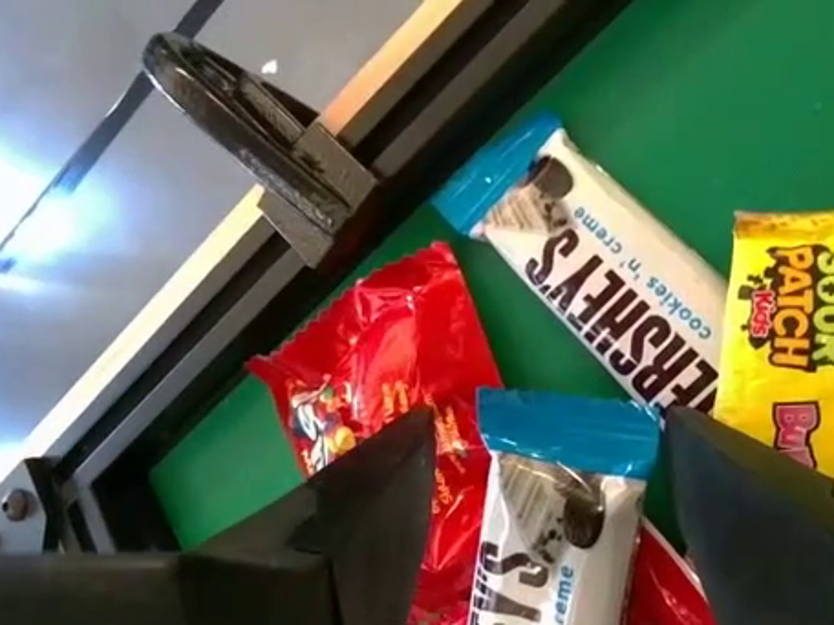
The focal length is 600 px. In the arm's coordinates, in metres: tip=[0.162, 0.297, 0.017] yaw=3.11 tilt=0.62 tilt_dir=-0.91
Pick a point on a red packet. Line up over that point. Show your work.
Red packet: pixel (381, 375)
Spot straight below the gripper: (562, 438)
Gap right in the picture ≈ -0.048 m
Gap up in the picture ≈ 0.013 m
Picture right, in the arm's axes = (cos(yaw), sin(yaw)) = (cos(3.11), sin(3.11)) = (-1.000, 0.032)
Picture up, in the arm's axes = (-sin(yaw), cos(yaw)) = (-0.032, -1.000)
Move = gap right × picture right + gap up × picture up = -0.048 × (-1.000, 0.032) + 0.013 × (-0.032, -1.000) = (0.048, -0.015) m
Goal = tip + move = (0.162, 0.297) + (0.048, -0.015) = (0.210, 0.282) m
Distance to move = √(0.048² + (-0.015)²) = 0.050 m
Lined up already (within 0.02 m)? 0.050 ≥ 0.02, so no
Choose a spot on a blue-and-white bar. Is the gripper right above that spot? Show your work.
Blue-and-white bar: pixel (538, 530)
Spot straight below the gripper: (562, 438)
Gap right in the picture ≈ -0.005 m
Gap up in the picture ≈ -0.017 m
Picture right, in the arm's axes = (cos(yaw), sin(yaw)) = (cos(3.11), sin(3.11)) = (-1.000, 0.032)
Picture up, in the arm's axes = (-sin(yaw), cos(yaw)) = (-0.032, -1.000)
Move = gap right × picture right + gap up × picture up = -0.005 × (-1.000, 0.032) + (-0.017) × (-0.032, -1.000) = (0.006, 0.017) m
Goal = tip + move = (0.162, 0.297) + (0.006, 0.017) = (0.168, 0.314) m
Distance to move = √(0.006² + 0.017²) = 0.018 m
Lined up (within 0.02 m)? 0.018 < 0.02, so yes
